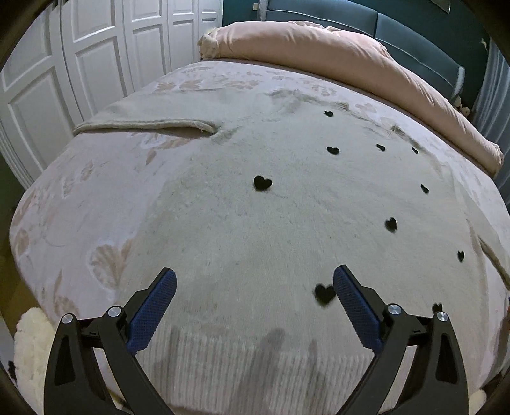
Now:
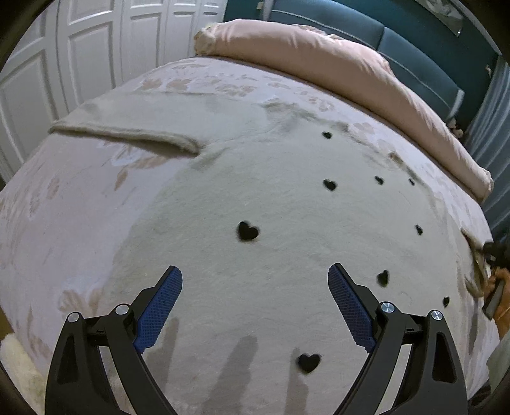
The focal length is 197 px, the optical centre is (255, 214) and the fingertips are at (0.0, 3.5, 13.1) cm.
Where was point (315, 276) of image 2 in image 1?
[323, 218]
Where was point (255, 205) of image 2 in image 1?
[267, 165]
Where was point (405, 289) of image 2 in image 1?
[415, 237]
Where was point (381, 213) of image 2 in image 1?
[384, 173]
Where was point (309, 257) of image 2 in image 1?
[318, 202]
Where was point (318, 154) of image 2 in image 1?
[322, 128]
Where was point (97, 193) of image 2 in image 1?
[129, 170]
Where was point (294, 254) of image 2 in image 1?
[304, 200]
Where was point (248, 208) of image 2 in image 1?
[261, 167]
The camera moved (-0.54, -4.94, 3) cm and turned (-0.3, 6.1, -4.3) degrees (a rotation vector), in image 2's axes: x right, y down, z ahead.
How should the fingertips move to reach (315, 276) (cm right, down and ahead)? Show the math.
Match in image 1: (323, 218)
Lens distortion: too large to triangulate
Estimated depth ~ 16.6 cm
Right of the camera ~ 5.4 cm
Down from the camera ~ 5.7 cm
From the fingertips = (right, down, depth) - fingertips = (5.4, 5.7, 16.6) - (0.0, 3.5, 13.1) = (5.4, 2.2, 3.5) cm
Would closing now pinch that exact spot? no
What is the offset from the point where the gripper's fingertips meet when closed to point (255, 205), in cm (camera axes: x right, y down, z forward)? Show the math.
Match in image 1: (267, 165)
Lens distortion: small
With the camera's turn undone = (267, 165) rotated by (0.3, -6.1, 4.3) degrees = (250, 164)
Shift in y = 164 - 205 = -41 px
Pixels from centre = 164 - 214 = -50 px
Depth = (focal length * move down - pixels from centre * move ahead) / shift = (197 * (-4.94) - (-50) * 3) / (-41) = (-973.18 - (-150)) / (-41) = -823.18 / (-41) = 20.1 cm
Right of the camera = (x - centre x) * depth / focal length = (255 - 255) * 20.1 / 197 = 0.0 cm
Down from the camera = (y - centre y) * depth / focal length = (205 - 214) * 20.1 / 197 = -0.9 cm
From the fingertips = (right, down, depth) - fingertips = (0.0, -0.9, 20.1) - (0.0, 3.5, 13.1) = (0.0, -4.4, 7.0) cm
Would closing now pinch that exact spot? no
